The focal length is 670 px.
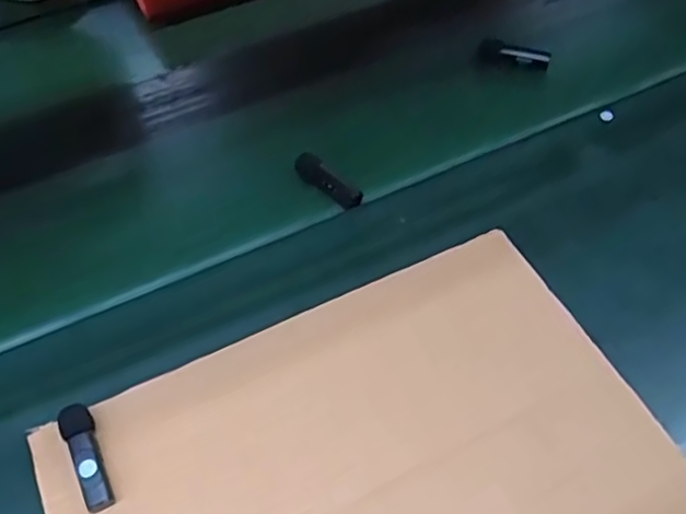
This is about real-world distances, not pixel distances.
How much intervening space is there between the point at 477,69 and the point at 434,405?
1.249 ft

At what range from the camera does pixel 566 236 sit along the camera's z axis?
494 millimetres

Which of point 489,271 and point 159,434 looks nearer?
point 159,434

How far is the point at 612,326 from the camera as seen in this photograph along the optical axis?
45.4 centimetres

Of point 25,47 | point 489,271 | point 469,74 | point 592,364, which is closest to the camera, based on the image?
point 592,364

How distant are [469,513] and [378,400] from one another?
86mm

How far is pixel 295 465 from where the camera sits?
401mm

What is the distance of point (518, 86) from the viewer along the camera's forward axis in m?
0.664

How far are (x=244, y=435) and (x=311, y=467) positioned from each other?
1.78 inches

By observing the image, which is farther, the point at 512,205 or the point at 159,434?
the point at 512,205

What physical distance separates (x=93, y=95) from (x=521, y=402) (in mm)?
625

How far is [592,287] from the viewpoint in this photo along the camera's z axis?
1.553ft

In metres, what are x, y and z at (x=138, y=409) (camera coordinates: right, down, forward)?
(-0.128, 0.096, 0.416)

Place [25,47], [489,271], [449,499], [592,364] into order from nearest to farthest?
1. [449,499]
2. [592,364]
3. [489,271]
4. [25,47]

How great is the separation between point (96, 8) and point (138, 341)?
1.542 feet

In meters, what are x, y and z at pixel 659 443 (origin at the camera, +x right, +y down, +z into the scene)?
(0.190, 0.112, 0.415)

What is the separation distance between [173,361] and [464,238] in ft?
0.757

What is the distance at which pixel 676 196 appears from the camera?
51.2 cm

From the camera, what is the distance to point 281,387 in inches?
17.08

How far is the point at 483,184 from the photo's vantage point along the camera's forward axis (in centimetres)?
52.7

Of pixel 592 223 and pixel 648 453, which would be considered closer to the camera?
pixel 648 453

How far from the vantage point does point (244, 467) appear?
399 mm

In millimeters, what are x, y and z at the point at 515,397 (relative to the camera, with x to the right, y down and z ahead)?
(109, 89, 432)
